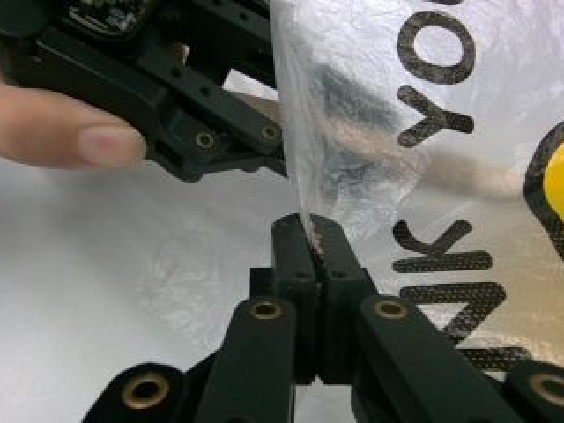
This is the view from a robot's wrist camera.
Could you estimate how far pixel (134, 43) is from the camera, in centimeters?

The depth is 11.4 cm.

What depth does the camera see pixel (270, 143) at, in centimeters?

Roughly 12.3 cm from the viewpoint.

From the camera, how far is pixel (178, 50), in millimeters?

150 mm, roughly.

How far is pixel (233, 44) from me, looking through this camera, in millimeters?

Roughly 145 mm from the viewpoint.

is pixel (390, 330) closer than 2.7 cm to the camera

nope

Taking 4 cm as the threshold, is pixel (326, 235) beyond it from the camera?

yep

